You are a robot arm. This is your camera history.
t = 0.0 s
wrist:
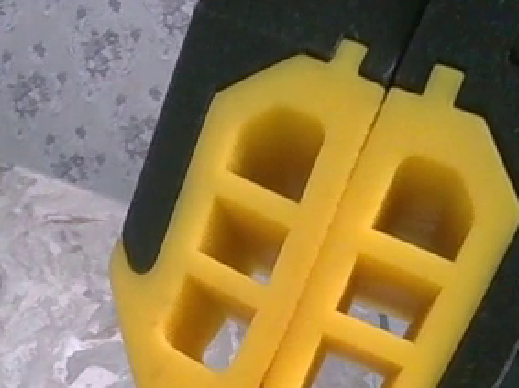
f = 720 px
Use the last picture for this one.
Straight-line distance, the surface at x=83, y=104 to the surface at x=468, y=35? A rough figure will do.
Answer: 65 cm
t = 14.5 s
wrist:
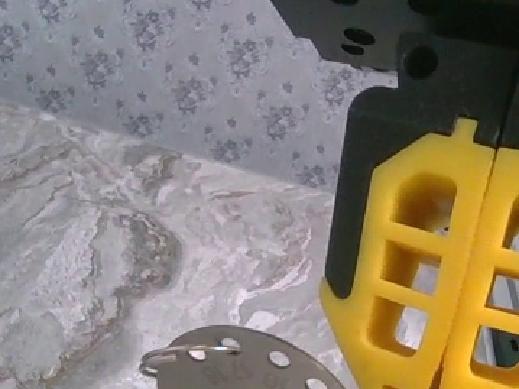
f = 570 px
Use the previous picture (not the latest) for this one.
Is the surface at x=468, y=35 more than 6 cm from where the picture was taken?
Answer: Yep
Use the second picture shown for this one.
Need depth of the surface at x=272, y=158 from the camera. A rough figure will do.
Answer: 74 cm
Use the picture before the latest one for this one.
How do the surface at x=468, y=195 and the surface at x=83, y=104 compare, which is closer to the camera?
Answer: The surface at x=468, y=195
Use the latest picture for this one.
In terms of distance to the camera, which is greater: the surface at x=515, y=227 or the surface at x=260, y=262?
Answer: The surface at x=260, y=262
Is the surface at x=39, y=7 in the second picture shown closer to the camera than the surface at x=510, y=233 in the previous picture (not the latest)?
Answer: Nope
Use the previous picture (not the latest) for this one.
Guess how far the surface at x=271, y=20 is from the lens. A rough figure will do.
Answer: 9 cm
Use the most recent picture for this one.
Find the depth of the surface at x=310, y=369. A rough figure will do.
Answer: 10 cm
